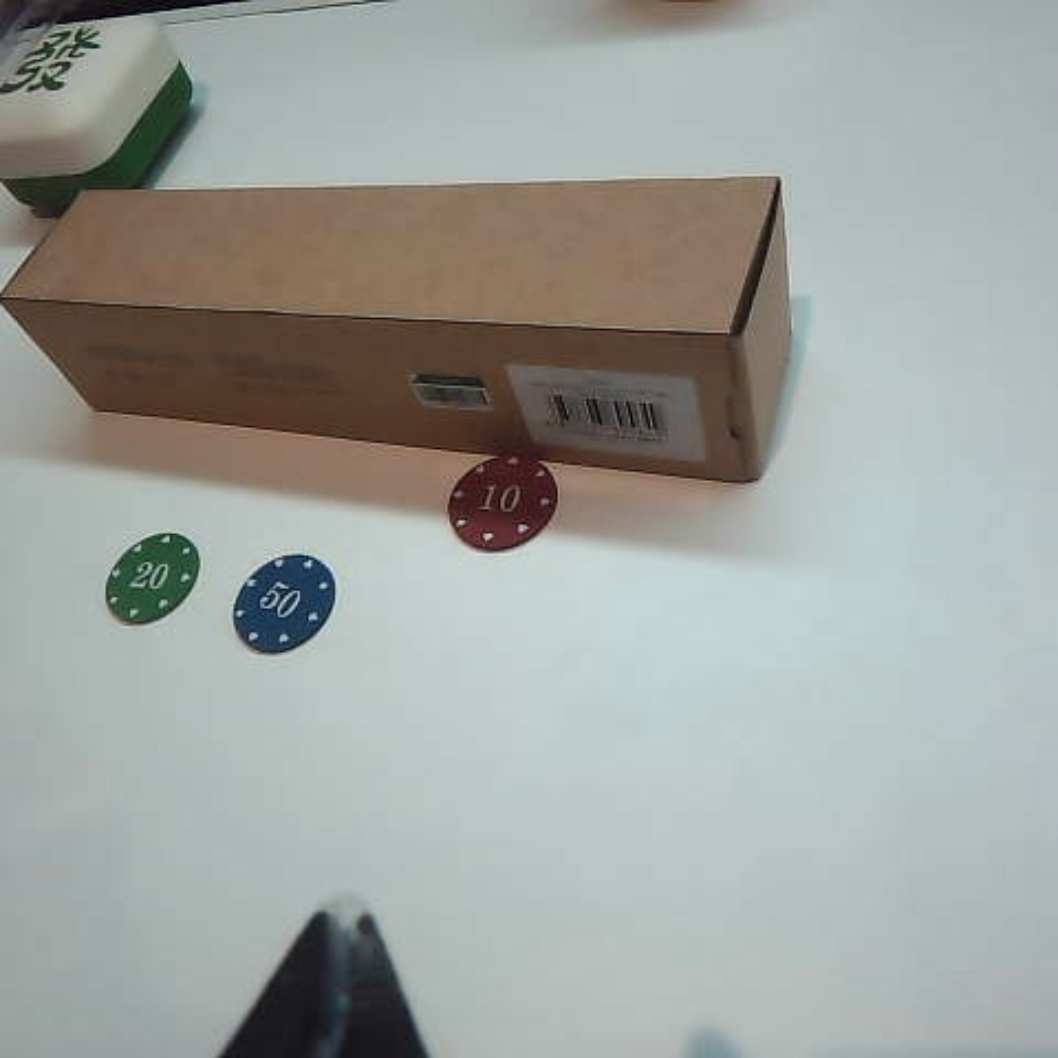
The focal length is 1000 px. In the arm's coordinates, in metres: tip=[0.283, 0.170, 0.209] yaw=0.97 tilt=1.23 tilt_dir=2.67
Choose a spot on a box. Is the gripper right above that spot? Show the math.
Box: at (587, 320)
Spot straight below the gripper: below the image
Offset right in the image ≈ 0.014 m
Offset up in the image ≈ 0.197 m
Image right, in the arm's axes = (cos(yaw), sin(yaw)) = (cos(0.97), sin(0.97)) = (0.565, 0.825)
Image up, in the arm's axes = (-sin(yaw), cos(yaw)) = (-0.825, 0.565)
Move = offset right × image right + offset up × image up = 0.014 × (0.565, 0.825) + 0.197 × (-0.825, 0.565) = (-0.155, 0.123) m
Goal = tip + move = (0.283, 0.170) + (-0.155, 0.123) = (0.128, 0.293) m
Length of the move = √((-0.155)² + 0.123²) = 0.198 m
Lined up (within 0.02 m)? 0.198 ≥ 0.02, so no
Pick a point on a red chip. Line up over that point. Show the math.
Red chip: at (503, 497)
Spot straight below the gripper: below the image
Offset right in the image ≈ -0.030 m
Offset up in the image ≈ 0.192 m
Image right, in the arm's axes = (cos(yaw), sin(yaw)) = (cos(0.97), sin(0.97)) = (0.565, 0.825)
Image up, in the arm's axes = (-sin(yaw), cos(yaw)) = (-0.825, 0.565)
Move = offset right × image right + offset up × image up = -0.030 × (0.565, 0.825) + 0.192 × (-0.825, 0.565) = (-0.175, 0.084) m
Goal = tip + move = (0.283, 0.170) + (-0.175, 0.084) = (0.108, 0.254) m
Length of the move = √((-0.175)² + 0.084²) = 0.194 m
Lined up to begin with (within 0.02 m)? 0.194 ≥ 0.02, so no
